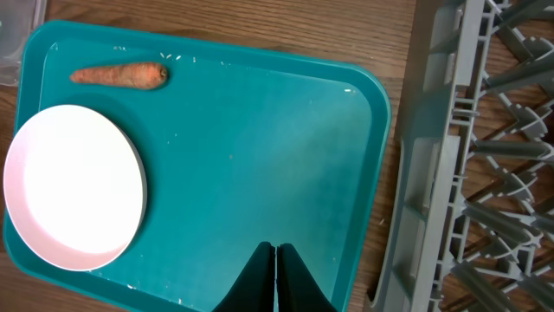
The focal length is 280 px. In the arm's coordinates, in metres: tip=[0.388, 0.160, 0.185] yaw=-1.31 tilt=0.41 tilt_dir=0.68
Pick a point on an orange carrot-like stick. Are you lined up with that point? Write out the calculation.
Orange carrot-like stick: pixel (143, 76)
Going straight down, the gripper lands at: (307, 179)
Error right in the picture ≈ -0.163 m
Error up in the picture ≈ 0.102 m
Picture right, in the arm's axes = (cos(yaw), sin(yaw)) = (cos(-1.31), sin(-1.31)) = (0.258, -0.966)
Picture up, in the arm's axes = (-sin(yaw), cos(yaw)) = (0.966, 0.258)
Move = error right × picture right + error up × picture up = -0.163 × (0.258, -0.966) + 0.102 × (0.966, 0.258) = (0.056, 0.184) m
New position = tip + move = (0.388, 0.160) + (0.056, 0.184) = (0.444, 0.344) m
Length of the move = √(0.056² + 0.184²) = 0.192 m
Lined up (within 0.02 m)? 0.192 ≥ 0.02, so no
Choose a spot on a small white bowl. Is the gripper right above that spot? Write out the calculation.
Small white bowl: pixel (75, 178)
Going straight down, the gripper lands at: (307, 179)
Error right in the picture ≈ -0.271 m
Error up in the picture ≈ -0.008 m
Picture right, in the arm's axes = (cos(yaw), sin(yaw)) = (cos(-1.31), sin(-1.31)) = (0.258, -0.966)
Picture up, in the arm's axes = (-sin(yaw), cos(yaw)) = (0.966, 0.258)
Move = error right × picture right + error up × picture up = -0.271 × (0.258, -0.966) + (-0.008) × (0.966, 0.258) = (-0.078, 0.260) m
New position = tip + move = (0.388, 0.160) + (-0.078, 0.260) = (0.310, 0.420) m
Length of the move = √((-0.078)² + 0.260²) = 0.271 m
Lined up (within 0.02 m)? 0.271 ≥ 0.02, so no
